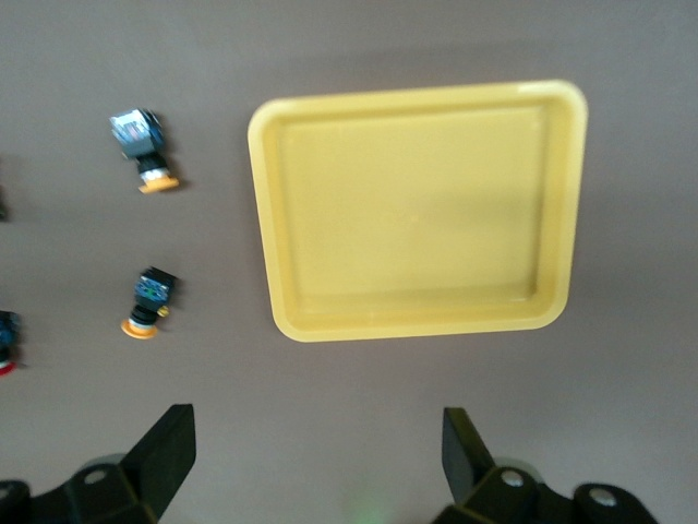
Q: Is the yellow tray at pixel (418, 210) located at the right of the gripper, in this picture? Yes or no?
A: Yes
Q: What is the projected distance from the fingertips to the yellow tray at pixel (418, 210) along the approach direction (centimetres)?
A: 31.3 cm
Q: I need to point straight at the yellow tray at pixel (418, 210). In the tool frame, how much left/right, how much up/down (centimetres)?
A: Right by 8.7 cm, then up by 8.3 cm
